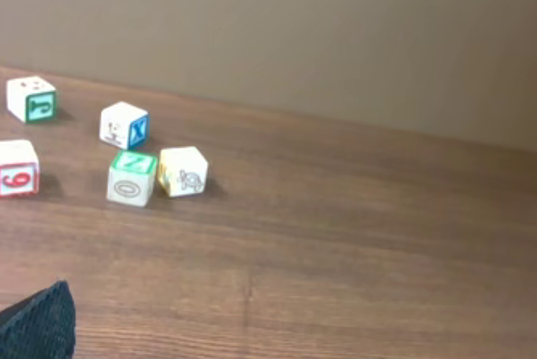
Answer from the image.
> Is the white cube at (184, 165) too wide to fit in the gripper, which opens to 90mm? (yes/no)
No
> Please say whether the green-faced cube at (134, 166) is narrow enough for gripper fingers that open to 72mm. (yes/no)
Yes
